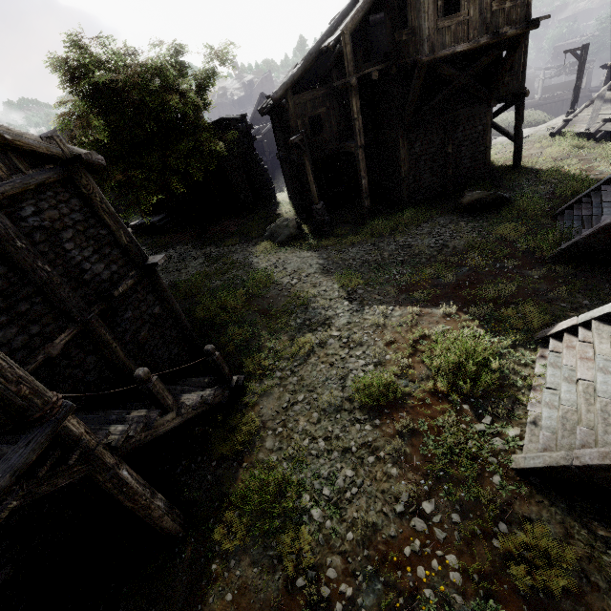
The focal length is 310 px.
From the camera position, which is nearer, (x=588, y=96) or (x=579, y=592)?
(x=579, y=592)

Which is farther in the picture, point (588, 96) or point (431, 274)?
point (588, 96)

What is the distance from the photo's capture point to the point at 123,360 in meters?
7.75

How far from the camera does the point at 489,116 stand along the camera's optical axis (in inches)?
631

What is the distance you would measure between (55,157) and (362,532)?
10023 millimetres

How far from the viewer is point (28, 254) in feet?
19.9

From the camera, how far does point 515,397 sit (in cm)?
679

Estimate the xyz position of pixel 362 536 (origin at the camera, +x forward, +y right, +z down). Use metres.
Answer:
(5.44, 1.01, 4.10)

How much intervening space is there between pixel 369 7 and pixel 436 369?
49.2ft

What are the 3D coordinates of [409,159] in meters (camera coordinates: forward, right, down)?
(16.08, 5.45, -7.66)

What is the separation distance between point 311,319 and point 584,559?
27.3 feet

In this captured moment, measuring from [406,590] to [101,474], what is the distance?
16.7ft

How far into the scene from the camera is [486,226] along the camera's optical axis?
43.9 feet

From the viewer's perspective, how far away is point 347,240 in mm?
15711

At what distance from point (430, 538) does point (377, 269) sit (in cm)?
937

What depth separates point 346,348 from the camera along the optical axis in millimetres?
9398

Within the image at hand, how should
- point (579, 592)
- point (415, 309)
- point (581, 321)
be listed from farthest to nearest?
point (415, 309) > point (581, 321) > point (579, 592)

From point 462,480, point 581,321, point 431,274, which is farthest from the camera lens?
point 431,274

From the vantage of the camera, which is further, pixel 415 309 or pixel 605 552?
pixel 415 309

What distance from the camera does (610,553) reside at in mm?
4500

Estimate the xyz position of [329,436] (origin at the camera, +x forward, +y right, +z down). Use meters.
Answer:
(7.15, 0.57, 3.07)

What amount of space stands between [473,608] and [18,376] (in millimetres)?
6992

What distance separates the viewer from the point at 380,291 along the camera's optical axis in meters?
11.4
